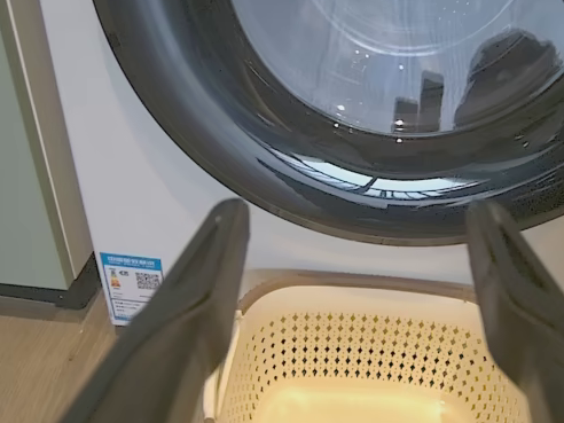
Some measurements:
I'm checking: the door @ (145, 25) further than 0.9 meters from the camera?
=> no
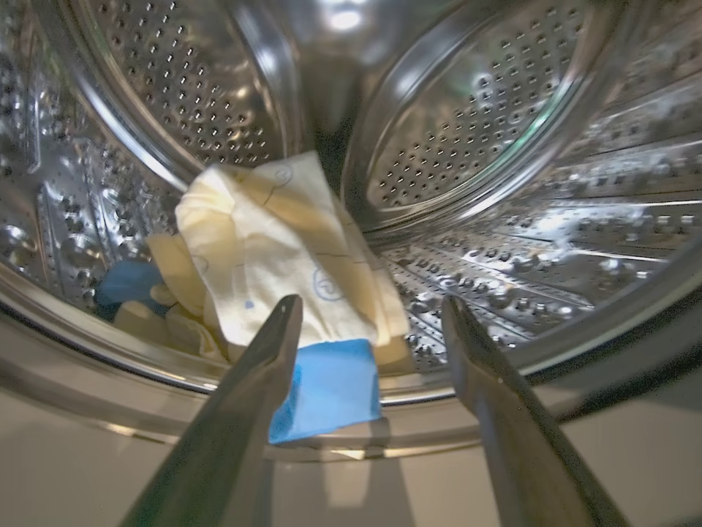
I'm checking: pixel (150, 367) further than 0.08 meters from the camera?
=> yes
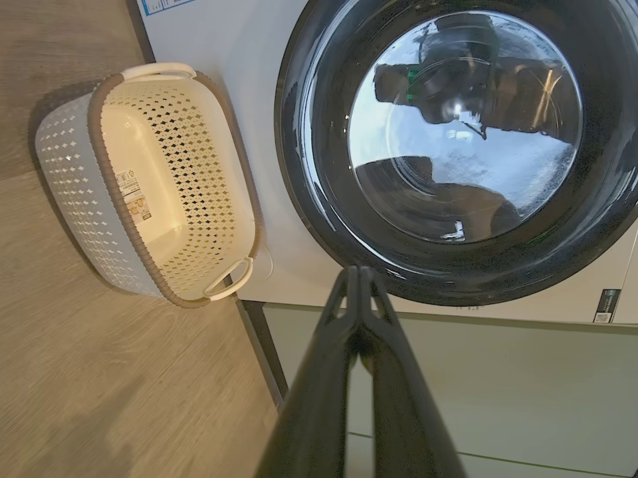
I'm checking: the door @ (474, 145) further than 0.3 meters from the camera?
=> yes
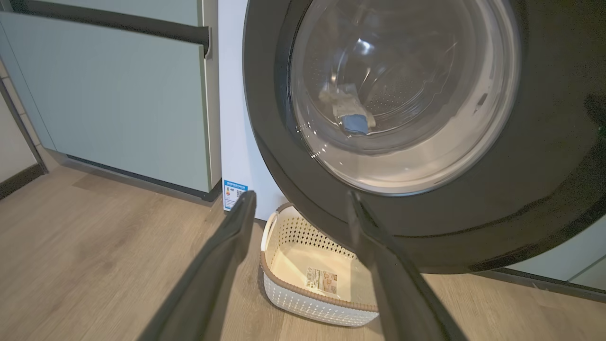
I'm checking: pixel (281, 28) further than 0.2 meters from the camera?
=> yes
